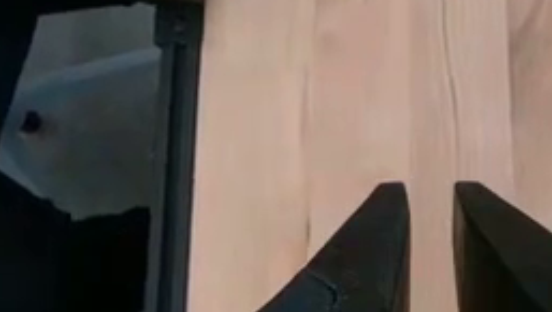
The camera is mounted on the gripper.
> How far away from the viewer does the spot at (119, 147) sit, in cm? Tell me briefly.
Along the camera's viewing axis, the spot at (119, 147) is 118.7 centimetres out.
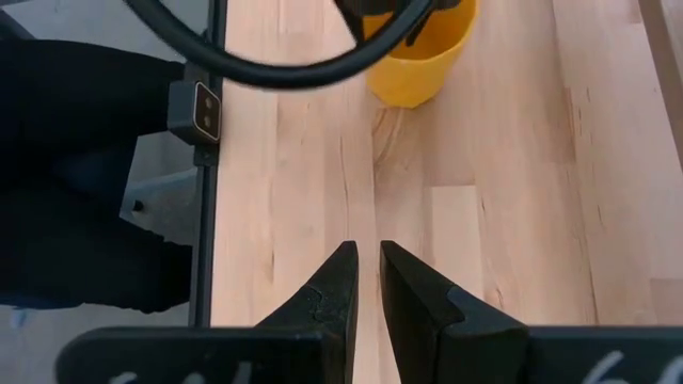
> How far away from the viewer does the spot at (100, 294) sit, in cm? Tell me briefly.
Along the camera's viewing axis, the spot at (100, 294) is 52.8 centimetres out.
